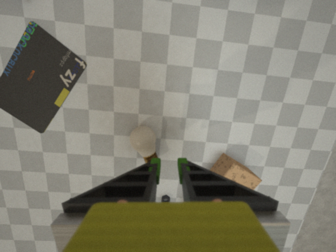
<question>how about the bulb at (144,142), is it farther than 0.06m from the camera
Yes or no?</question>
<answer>yes</answer>
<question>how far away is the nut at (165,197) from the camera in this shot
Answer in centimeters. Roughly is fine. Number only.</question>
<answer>16</answer>
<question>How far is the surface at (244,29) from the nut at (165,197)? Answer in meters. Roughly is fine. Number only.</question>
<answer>0.19</answer>
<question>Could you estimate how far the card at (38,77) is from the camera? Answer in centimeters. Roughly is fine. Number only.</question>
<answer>12</answer>
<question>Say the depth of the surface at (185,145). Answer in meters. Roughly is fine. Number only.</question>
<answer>0.15</answer>
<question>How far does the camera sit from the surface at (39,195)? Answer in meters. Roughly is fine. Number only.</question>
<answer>0.15</answer>
